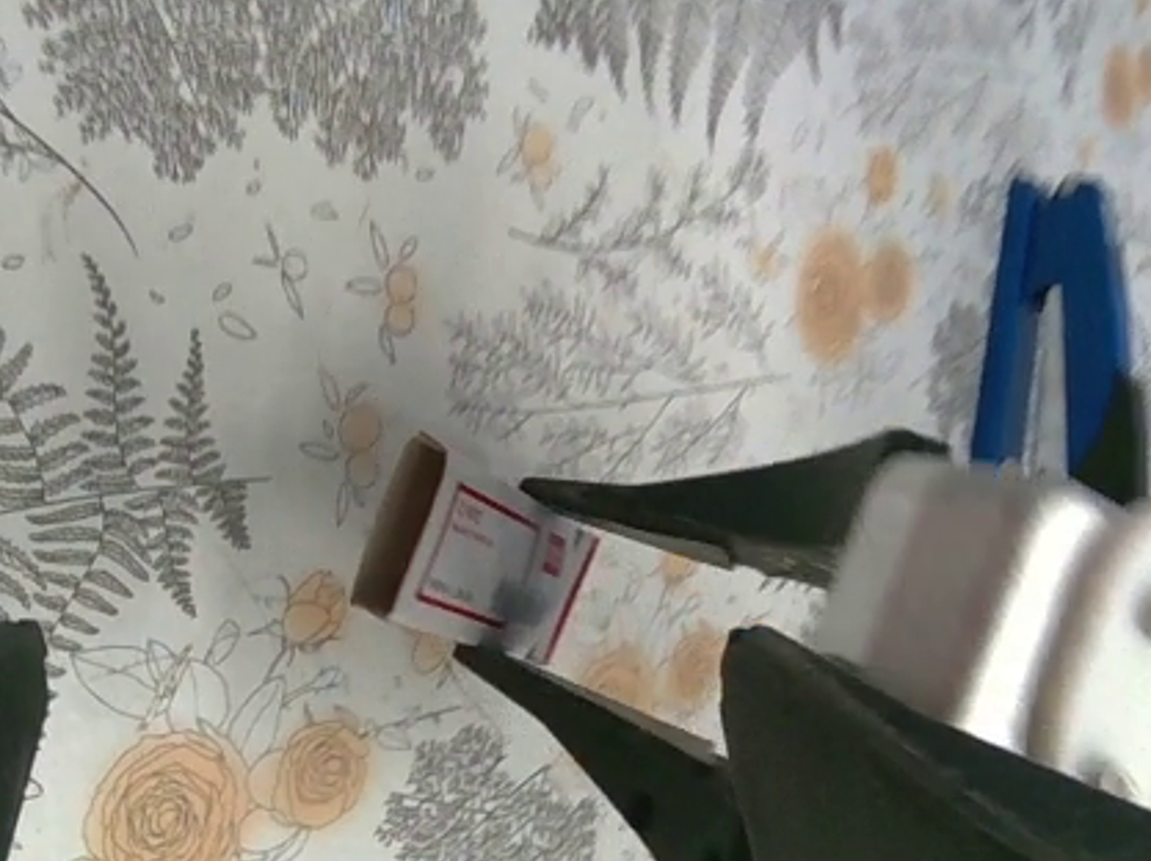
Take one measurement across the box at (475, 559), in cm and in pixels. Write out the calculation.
Real span ≈ 3.7 cm
Edge pixels: (445, 635), (505, 484)
Apparent span = √((505 − 445)² + (635 − 484)²) = 162 px
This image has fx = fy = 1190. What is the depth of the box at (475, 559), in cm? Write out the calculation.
Distance from the camera = focal length × real span / apparent span = 1190 × 3.7 / 162 = 27.2 cm
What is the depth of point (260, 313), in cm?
26.2
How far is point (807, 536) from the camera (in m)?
0.210
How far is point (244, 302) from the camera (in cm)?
25.9
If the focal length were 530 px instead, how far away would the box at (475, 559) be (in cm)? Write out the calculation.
Distance from the camera = focal length × real span / apparent span = 530 × 3.7 / 162 = 12.1 cm
